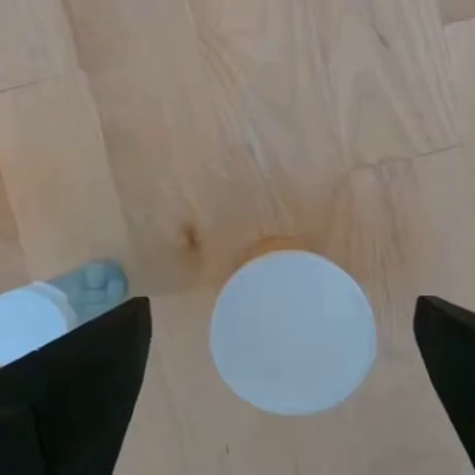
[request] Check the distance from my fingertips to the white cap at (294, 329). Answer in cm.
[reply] 0.7 centimeters.
